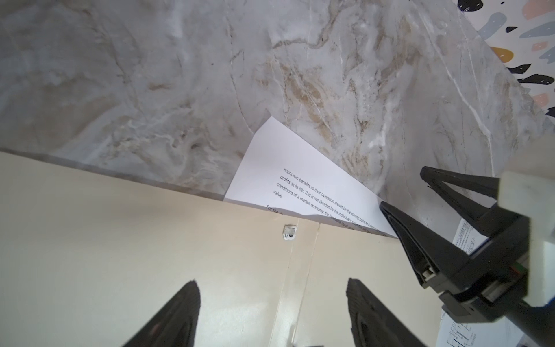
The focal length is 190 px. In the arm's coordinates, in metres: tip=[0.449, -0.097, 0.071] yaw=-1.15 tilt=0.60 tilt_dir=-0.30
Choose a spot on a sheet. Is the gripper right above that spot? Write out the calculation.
Sheet: at (288, 180)
Spot straight below the gripper: (239, 251)
Gap right in the picture ≈ 0.041 m
Gap up in the picture ≈ 0.051 m
Picture right, in the arm's axes = (cos(yaw), sin(yaw)) = (cos(-1.15), sin(-1.15)) = (0.408, -0.913)
Picture up, in the arm's axes = (-sin(yaw), cos(yaw)) = (0.913, 0.408)
Move = gap right · picture right + gap up · picture up = 0.041 · (0.408, -0.913) + 0.051 · (0.913, 0.408) = (0.063, -0.017) m
New position = tip + move = (0.449, -0.097) + (0.063, -0.017) = (0.512, -0.114) m
Distance to move = √(0.063² + (-0.017)²) = 0.065 m
Lined up (within 0.02 m)? 0.065 ≥ 0.02, so no
